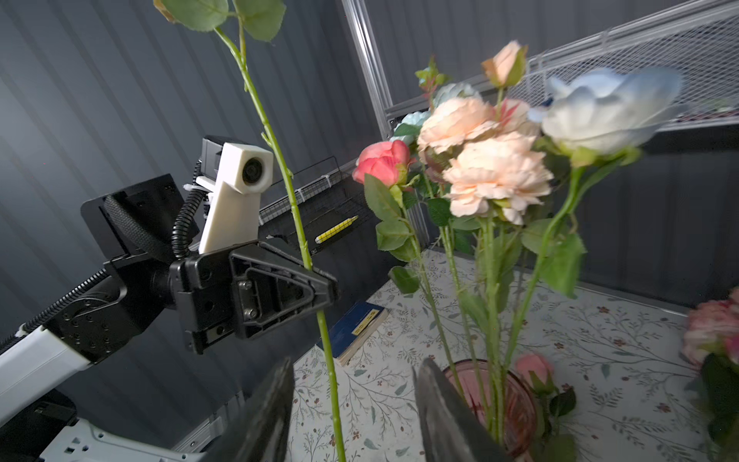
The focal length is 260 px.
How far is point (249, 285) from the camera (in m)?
0.188
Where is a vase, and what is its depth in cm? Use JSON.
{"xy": [519, 427], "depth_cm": 24.7}
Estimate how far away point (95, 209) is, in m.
0.213
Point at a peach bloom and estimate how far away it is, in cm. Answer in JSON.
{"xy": [496, 169], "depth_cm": 19.4}
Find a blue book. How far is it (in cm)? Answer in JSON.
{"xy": [365, 315], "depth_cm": 75.0}
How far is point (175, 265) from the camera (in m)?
0.178
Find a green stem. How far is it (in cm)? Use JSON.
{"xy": [570, 201], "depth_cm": 19.9}
